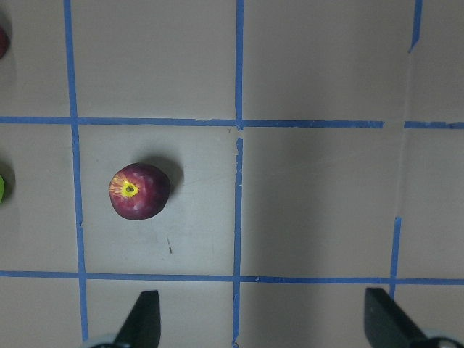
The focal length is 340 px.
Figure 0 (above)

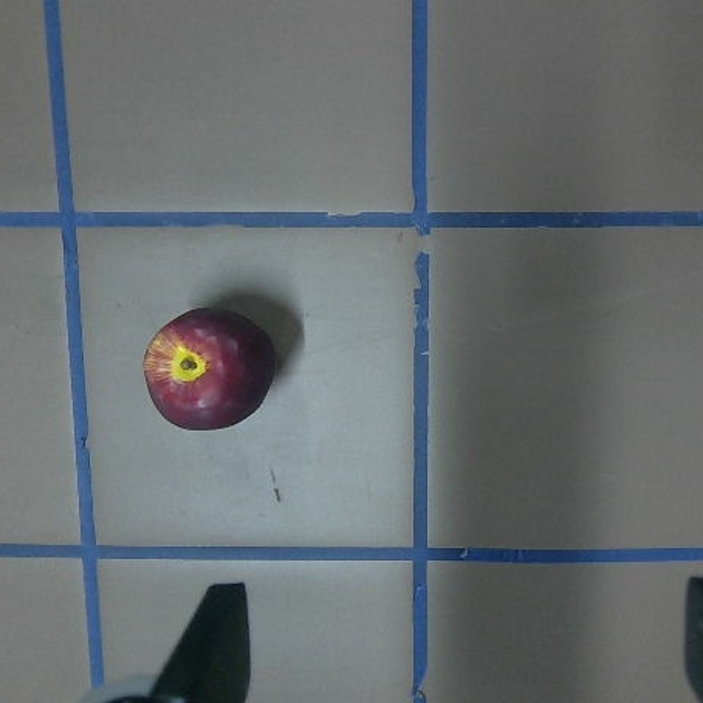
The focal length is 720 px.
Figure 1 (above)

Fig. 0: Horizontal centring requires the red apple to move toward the right.
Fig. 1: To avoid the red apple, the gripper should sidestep right.
